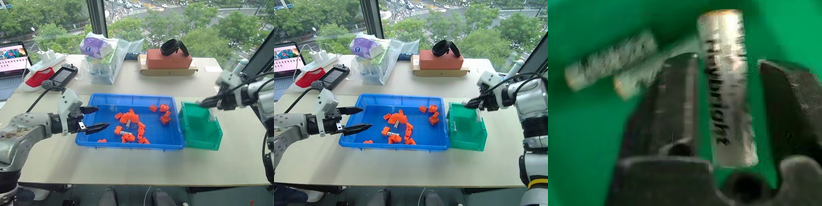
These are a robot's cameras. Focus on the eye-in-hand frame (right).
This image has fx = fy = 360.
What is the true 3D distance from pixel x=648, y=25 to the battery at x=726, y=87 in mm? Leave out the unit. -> 78
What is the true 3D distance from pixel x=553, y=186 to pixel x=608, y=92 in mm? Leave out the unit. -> 54
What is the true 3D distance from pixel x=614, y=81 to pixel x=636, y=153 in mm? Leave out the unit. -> 120
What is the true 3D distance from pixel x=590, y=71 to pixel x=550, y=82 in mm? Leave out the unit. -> 33
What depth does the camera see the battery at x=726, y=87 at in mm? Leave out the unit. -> 120
